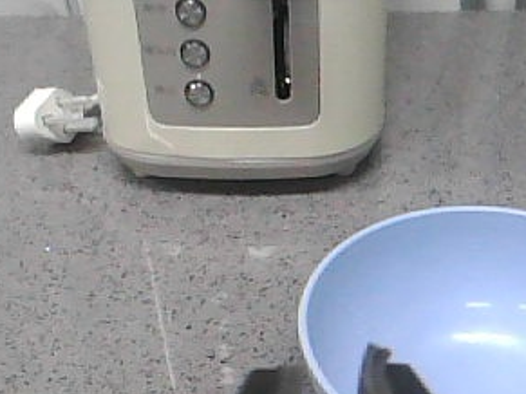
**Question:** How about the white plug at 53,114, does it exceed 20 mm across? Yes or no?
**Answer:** Yes.

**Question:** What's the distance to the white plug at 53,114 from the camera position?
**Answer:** About 19.4 in.

